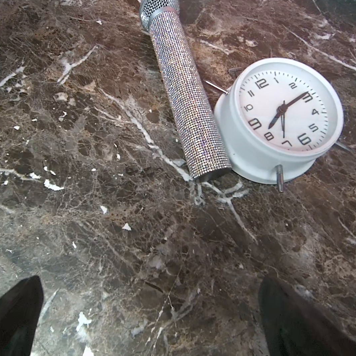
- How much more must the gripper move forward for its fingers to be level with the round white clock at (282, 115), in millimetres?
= 147
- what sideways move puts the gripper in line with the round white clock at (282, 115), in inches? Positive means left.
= -5.1
